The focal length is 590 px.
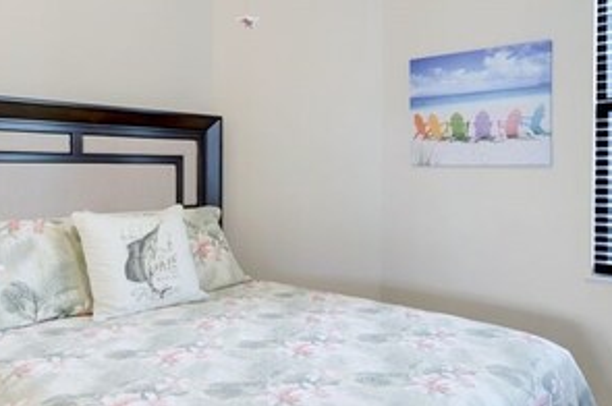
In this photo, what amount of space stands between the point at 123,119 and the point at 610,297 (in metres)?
2.40

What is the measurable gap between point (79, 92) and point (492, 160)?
204 centimetres

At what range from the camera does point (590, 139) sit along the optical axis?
258 cm

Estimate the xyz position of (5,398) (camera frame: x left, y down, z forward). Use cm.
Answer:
(75, 49, 159)

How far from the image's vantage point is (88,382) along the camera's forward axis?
5.35ft

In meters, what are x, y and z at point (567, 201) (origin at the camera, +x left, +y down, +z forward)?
(-1.21, -0.01, 2.66)

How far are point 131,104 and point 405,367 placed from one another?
6.76 ft

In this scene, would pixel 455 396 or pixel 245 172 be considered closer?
pixel 455 396

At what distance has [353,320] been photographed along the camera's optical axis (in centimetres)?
221

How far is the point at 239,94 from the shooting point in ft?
11.3

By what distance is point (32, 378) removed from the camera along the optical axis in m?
1.65

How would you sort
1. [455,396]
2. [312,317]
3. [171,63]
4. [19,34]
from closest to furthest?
[455,396]
[312,317]
[19,34]
[171,63]

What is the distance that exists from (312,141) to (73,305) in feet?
5.27

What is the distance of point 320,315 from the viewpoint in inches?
89.8

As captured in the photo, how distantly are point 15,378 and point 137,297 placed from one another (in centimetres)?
71

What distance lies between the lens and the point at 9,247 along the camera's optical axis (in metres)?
2.27

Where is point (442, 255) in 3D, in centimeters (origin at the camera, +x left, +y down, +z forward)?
(-74, 28, 315)

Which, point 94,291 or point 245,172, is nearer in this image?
point 94,291

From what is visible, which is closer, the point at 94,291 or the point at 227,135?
the point at 94,291

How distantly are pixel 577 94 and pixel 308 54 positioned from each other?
150 centimetres

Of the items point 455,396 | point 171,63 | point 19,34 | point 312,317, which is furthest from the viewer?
point 171,63

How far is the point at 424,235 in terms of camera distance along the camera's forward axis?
323 cm

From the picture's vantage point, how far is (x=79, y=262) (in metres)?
2.43
